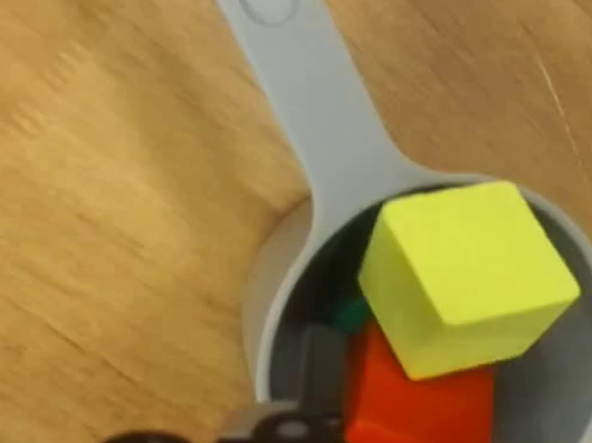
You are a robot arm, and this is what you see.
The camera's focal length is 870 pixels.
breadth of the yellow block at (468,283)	0.041 metres
